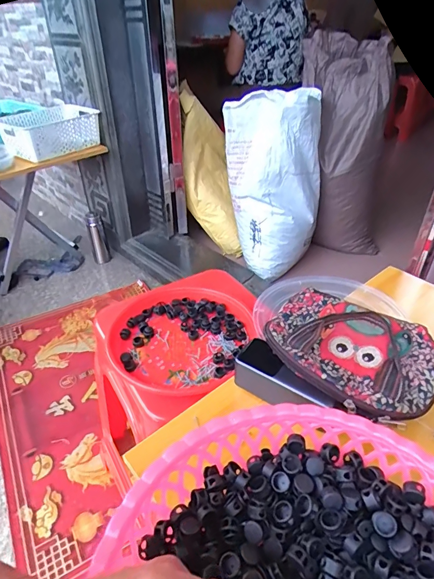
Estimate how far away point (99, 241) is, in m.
1.569
